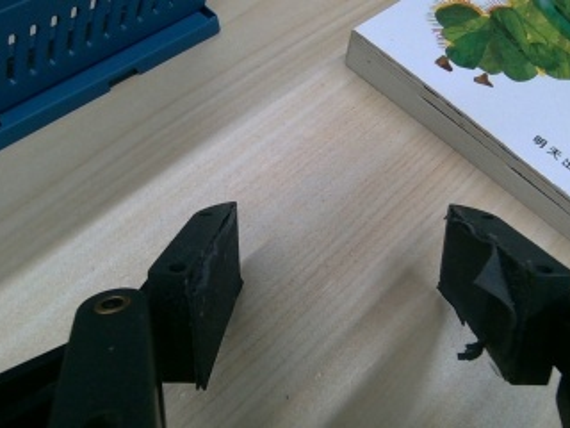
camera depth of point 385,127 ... 0.133 metres
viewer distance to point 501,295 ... 0.070 metres
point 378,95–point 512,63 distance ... 0.046 metres
